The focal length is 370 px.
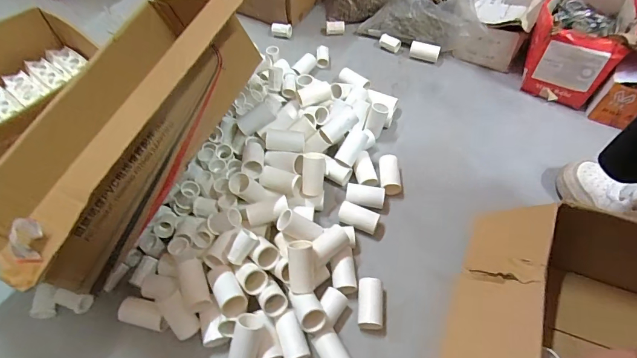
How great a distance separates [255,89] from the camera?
61.6cm

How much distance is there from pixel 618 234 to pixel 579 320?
11.1 cm

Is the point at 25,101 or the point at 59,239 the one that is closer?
the point at 59,239

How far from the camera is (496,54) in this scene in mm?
660

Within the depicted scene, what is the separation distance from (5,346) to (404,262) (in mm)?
478

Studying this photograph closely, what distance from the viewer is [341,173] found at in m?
0.543

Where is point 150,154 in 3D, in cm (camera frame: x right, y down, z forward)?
(-18.9, -2.8, 41.8)

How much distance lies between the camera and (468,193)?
548 mm

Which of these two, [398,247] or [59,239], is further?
[398,247]

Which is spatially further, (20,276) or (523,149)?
(523,149)

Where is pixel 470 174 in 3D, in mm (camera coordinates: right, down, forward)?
(232, -7, 565)

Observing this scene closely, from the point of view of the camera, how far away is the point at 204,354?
1.386 ft

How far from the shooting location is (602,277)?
45.5 centimetres

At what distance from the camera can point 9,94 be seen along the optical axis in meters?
0.590

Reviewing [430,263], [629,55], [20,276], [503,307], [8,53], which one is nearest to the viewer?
[20,276]

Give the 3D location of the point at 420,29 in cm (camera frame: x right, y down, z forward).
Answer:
(19.5, -28.4, 70.4)

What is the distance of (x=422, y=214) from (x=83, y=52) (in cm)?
61.9

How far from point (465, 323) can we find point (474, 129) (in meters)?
0.359

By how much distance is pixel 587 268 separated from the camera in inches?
18.12

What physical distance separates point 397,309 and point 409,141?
267mm

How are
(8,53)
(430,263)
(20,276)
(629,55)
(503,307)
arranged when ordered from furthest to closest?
(8,53) > (629,55) > (430,263) > (503,307) > (20,276)

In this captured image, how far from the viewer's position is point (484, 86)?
67.8 cm

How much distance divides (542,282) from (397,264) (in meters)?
0.187
